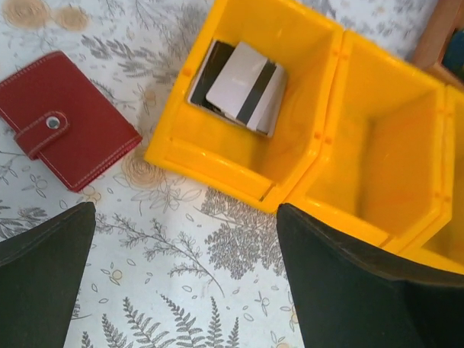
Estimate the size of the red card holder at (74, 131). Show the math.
True size ≈ 10.4 cm
Edge pixels: (16, 73), (105, 168)
Size in pixels = √((105 − 16)² + (168 − 73)²) = 130 px
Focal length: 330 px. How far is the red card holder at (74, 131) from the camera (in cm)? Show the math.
Distance from the camera = focal length × true size ÷ size in pixels = 330 × 10.4 ÷ 130 = 26.4 cm
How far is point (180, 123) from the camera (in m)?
0.308
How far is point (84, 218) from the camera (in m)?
0.135
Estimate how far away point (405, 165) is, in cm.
31.0
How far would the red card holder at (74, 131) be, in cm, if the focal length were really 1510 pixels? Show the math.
Distance from the camera = focal length × true size ÷ size in pixels = 1510 × 10.4 ÷ 130 = 120.8 cm
